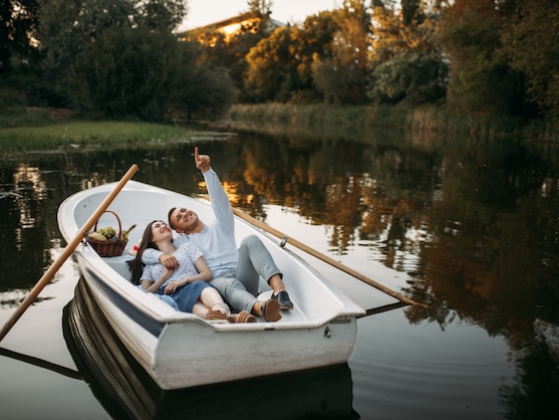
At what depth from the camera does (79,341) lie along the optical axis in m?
4.01

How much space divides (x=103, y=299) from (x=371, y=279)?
7.53ft

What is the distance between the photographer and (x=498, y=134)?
28190 millimetres

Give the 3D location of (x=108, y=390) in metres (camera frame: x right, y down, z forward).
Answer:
(-0.97, 1.02, 3.38)

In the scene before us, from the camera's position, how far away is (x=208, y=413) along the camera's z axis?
3.13 m

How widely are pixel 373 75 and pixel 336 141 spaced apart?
18120 mm

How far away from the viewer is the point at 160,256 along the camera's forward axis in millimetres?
4121

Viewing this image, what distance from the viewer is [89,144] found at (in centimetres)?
1712

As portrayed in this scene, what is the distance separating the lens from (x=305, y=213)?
8582mm

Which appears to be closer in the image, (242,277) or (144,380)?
(144,380)

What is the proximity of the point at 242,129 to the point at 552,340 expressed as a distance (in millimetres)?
30094

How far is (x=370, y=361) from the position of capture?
3761 mm

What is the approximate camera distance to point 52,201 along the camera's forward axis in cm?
867

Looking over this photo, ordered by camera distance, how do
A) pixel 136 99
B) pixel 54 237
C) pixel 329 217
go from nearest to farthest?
pixel 54 237 → pixel 329 217 → pixel 136 99

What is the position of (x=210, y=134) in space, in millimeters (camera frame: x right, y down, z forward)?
(-2971, -3250, 25599)

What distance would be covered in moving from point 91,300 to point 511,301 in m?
3.44

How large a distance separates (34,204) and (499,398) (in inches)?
276

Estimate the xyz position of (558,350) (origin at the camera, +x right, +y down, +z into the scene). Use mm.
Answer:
(1891, 949, 4069)

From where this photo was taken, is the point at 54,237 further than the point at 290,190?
No

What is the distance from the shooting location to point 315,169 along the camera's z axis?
566 inches

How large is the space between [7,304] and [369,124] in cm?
3786

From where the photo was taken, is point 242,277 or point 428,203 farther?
point 428,203

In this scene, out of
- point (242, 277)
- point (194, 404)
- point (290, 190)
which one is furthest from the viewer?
point (290, 190)
